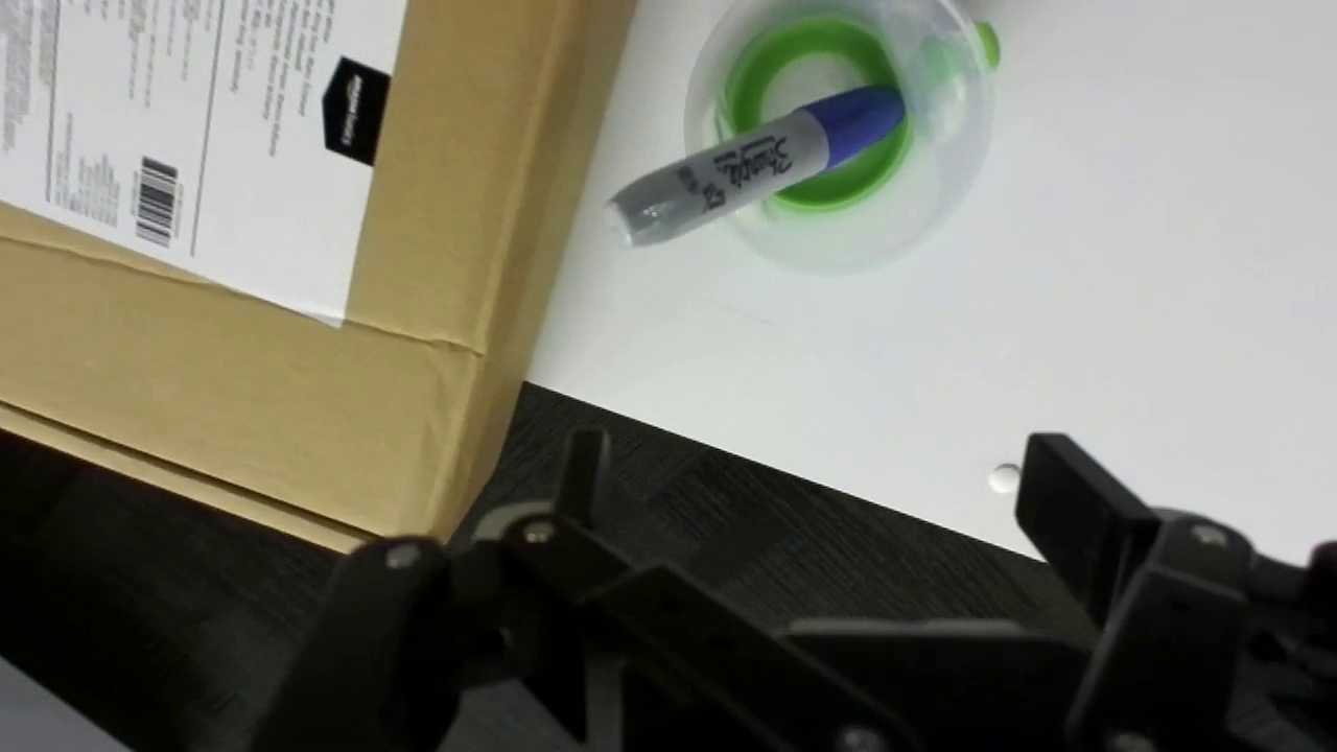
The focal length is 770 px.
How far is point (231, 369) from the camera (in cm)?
25.9
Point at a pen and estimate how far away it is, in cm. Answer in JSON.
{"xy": [747, 172], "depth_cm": 23.0}
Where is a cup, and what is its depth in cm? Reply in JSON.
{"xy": [946, 172], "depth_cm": 28.3}
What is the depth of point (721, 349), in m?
0.334
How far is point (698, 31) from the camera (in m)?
0.287
